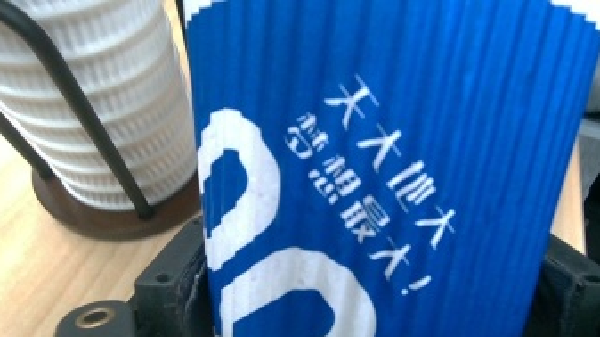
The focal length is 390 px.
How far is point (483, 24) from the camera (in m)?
0.044
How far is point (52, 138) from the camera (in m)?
0.160
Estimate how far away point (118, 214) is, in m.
0.202
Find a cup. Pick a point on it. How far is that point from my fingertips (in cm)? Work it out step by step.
Where the fingertips would meet: pixel (350, 235), depth ≈ 11.2 cm
Cup: pixel (389, 109), depth ≈ 4.7 cm
Forward = object depth − fingertip depth = 4.7 − 11.2 = -6.5 cm
Right of the fingertips ≈ -0.2 cm
Down from the fingertips ≈ -1.9 cm
Straight-line distance = √(forward² + right² + down²) = √((-6.5)² + (-0.2)² + (-1.9)²) = 6.8 cm
